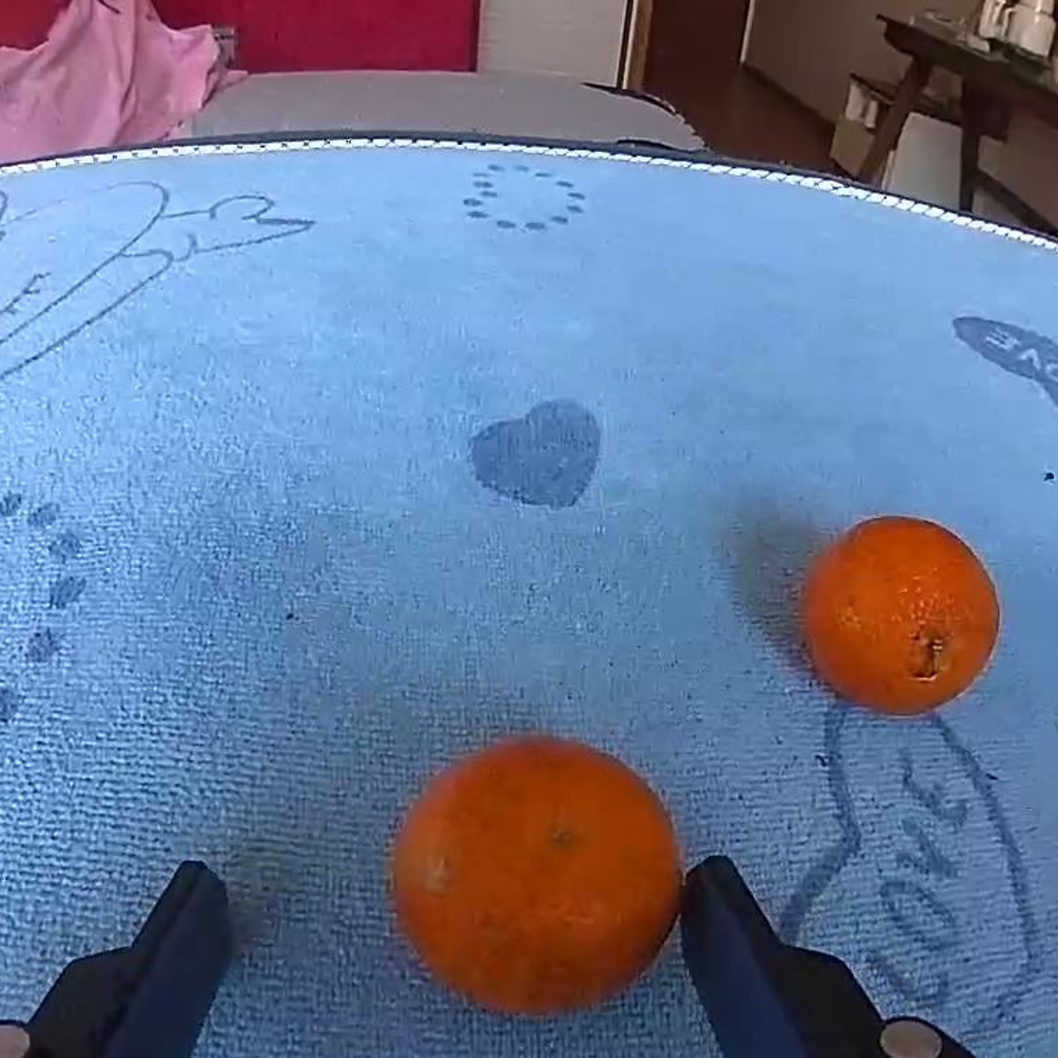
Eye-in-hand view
The blue towel at [81, 528] appears at a camera distance of 17.0 cm.
The real-world width of the orange at [536, 861] is close to 3.8 cm.
The z-distance from the camera to the orange at [536, 861] is 10.6 cm.
